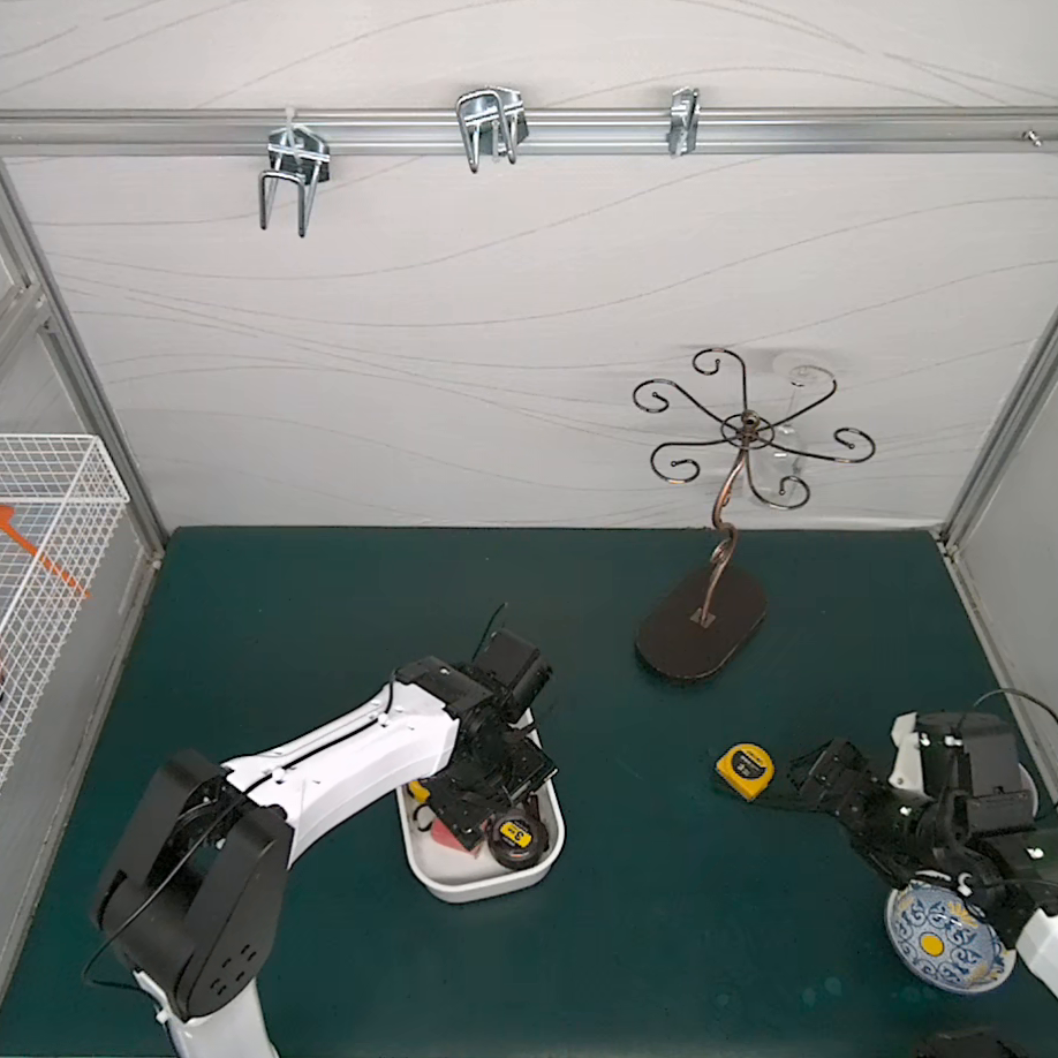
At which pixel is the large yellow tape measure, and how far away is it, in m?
(745, 766), 0.969 m
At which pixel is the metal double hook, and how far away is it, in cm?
(297, 151), 79.6 cm
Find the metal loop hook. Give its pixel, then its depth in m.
(492, 119), 0.782 m
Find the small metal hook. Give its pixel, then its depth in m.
(684, 126), 0.794 m
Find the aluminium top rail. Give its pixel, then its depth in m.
(276, 137), 0.797 m
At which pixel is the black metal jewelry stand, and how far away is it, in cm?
(702, 628), 111.0 cm
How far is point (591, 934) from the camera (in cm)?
86.6
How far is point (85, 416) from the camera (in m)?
1.061
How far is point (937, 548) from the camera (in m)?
1.240
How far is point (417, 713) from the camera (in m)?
0.613
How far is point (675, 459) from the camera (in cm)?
84.8
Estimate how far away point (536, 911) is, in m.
0.888
